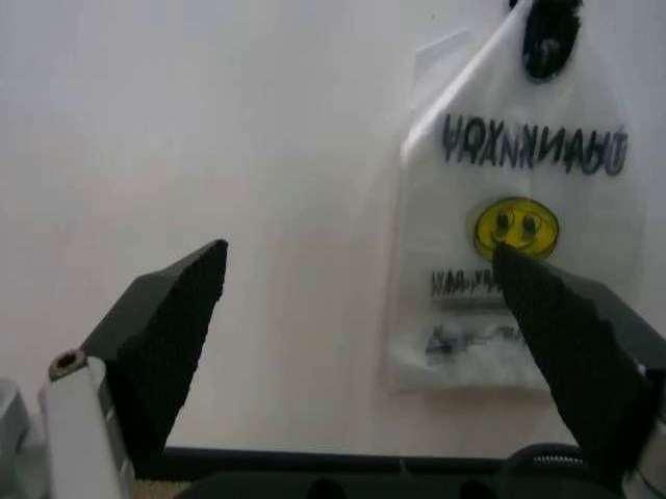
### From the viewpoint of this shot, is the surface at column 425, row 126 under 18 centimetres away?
No

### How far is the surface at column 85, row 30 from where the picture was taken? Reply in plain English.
40.3 centimetres, roughly.

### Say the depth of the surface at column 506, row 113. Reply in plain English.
40.4 centimetres.

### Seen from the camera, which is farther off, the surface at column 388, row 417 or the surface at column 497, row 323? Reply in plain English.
the surface at column 388, row 417

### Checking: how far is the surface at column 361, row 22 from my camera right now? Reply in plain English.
It's 40.6 centimetres away.

